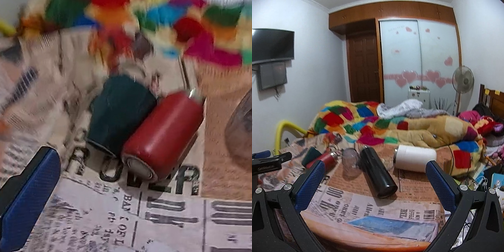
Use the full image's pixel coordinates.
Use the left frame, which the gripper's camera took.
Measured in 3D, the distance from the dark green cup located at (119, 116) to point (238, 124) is 14.6 cm.
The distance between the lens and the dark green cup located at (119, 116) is 28.4 cm.
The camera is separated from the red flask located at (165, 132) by 27.4 cm.
